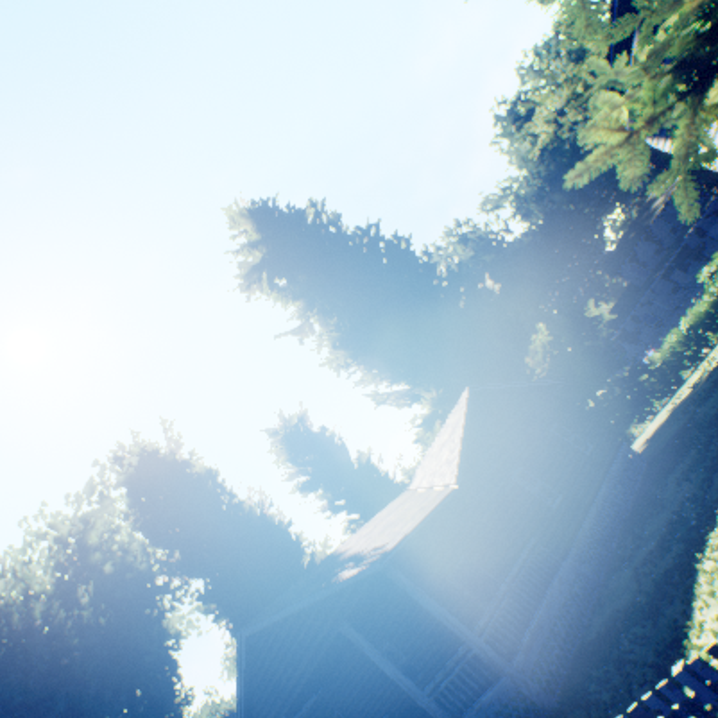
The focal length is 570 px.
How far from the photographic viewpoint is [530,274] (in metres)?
78.4

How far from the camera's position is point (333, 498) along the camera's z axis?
116 ft

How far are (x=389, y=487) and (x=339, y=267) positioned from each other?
13.0 meters

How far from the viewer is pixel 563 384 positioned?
92.7 ft

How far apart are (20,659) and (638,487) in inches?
1090

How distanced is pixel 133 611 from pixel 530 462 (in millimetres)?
19589

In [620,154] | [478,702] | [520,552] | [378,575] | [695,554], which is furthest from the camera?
[520,552]

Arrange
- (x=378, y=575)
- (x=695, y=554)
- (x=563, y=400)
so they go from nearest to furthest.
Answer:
(x=695, y=554), (x=378, y=575), (x=563, y=400)

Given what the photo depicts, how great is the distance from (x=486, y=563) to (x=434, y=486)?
2.80 metres

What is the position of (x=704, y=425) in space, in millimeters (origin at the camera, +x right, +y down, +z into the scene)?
(10636, 2181, 19392)

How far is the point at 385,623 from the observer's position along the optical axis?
20.1m

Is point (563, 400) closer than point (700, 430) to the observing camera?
No

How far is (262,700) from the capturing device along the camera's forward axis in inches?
660

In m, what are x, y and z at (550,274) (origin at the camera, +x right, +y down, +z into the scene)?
(24.61, -10.70, 80.43)

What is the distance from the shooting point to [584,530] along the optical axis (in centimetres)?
1788

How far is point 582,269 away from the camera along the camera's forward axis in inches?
3219

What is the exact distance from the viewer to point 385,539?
14.8 m

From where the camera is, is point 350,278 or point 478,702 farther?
point 350,278

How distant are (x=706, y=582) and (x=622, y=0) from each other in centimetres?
1364

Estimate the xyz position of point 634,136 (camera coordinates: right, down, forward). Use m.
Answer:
(1.87, -1.52, 4.38)

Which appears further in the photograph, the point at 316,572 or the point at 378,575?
the point at 316,572

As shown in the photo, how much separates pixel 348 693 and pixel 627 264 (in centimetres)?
5781

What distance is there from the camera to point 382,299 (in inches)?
1208
